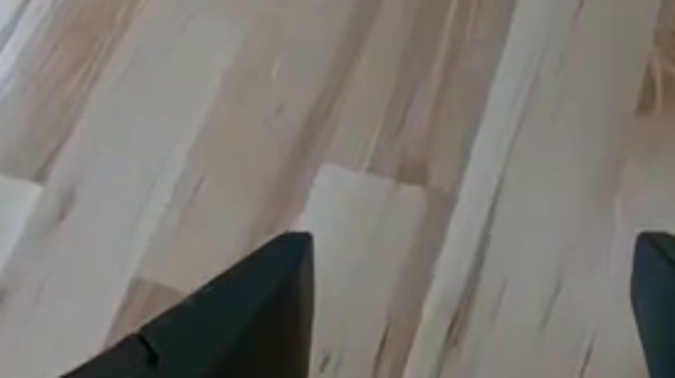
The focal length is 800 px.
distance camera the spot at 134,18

11.4 in

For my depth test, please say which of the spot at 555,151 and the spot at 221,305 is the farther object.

The spot at 555,151

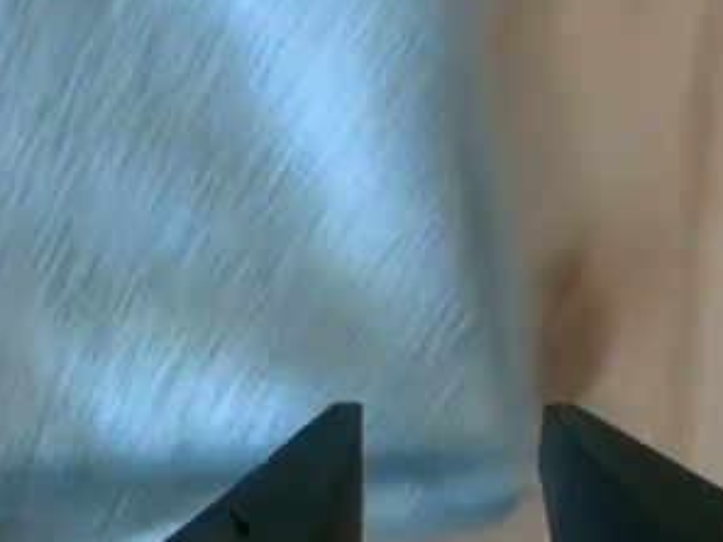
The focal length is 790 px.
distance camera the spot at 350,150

6.8 in

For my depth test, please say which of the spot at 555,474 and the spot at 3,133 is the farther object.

The spot at 3,133

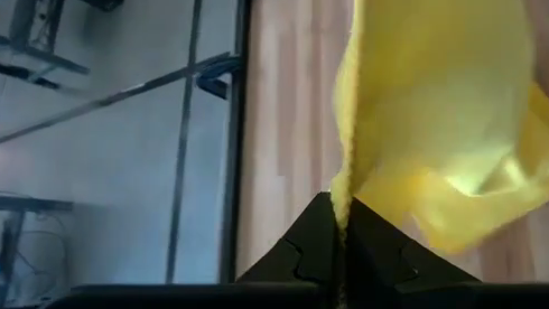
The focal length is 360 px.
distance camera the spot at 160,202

87.5 in

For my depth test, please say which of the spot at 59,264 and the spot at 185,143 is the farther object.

The spot at 59,264

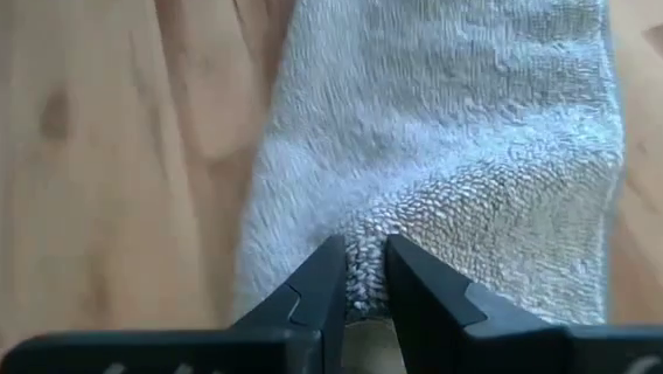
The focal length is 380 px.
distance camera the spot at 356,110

6.8 in

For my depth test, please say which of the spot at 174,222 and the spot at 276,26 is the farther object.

The spot at 276,26

